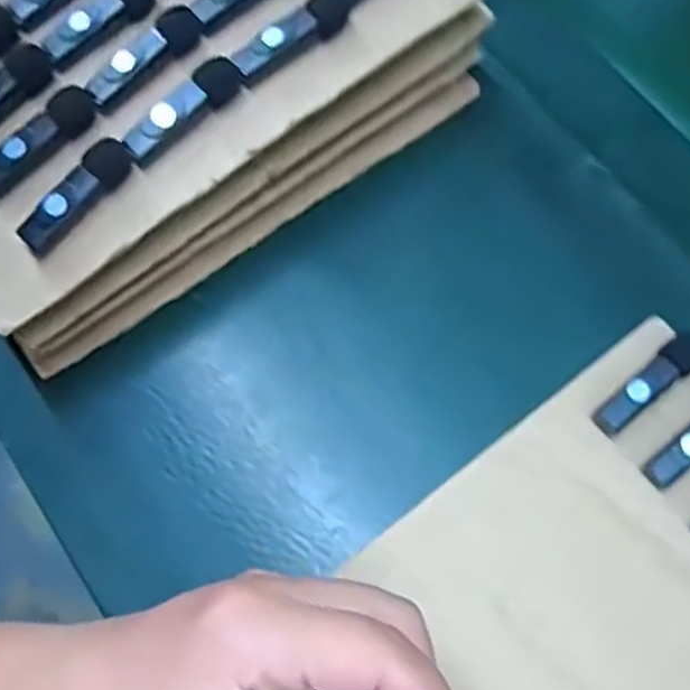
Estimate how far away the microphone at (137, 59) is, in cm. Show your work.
Edges: (92, 98), (196, 16)
Actual size across the line of sight ≈ 6.6 cm
Apparent size = √((196 − 92)² + (98 − 16)²) = 132 px
Focal length ≈ 730 px
Distance = focal length × actual size ÷ apparent size = 730 × 6.6 ÷ 132 = 36.5 cm
